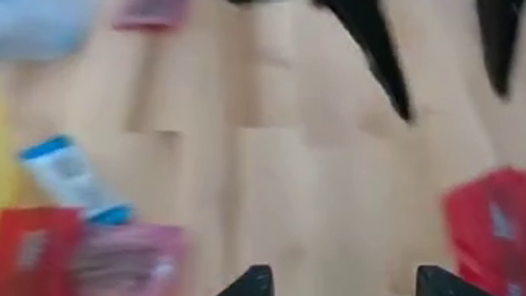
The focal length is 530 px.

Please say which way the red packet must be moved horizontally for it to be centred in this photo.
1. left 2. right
2
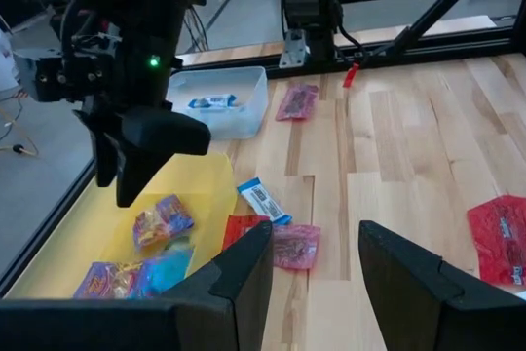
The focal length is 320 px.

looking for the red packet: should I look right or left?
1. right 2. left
1
